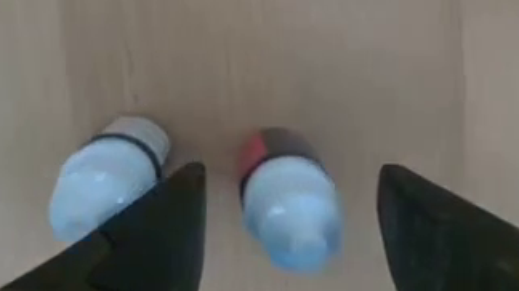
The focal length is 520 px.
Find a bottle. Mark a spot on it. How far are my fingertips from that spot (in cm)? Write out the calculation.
Where the fingertips would meet: pixel (298, 196), depth ≈ 10.9 cm
Bottle: pixel (289, 194), depth ≈ 9.3 cm
Ahead = object depth - fingertip depth = 9.3 - 10.9 = -1.6 cm
Right of the fingertips ≈ -0.3 cm
Down from the fingertips ≈ -0.3 cm
Total distance = √(ahead² + right² + down²) = √((-1.6)² + (-0.3)² + (-0.3)²) = 1.7 cm
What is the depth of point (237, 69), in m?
0.114
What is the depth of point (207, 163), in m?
0.117
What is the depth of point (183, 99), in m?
0.115
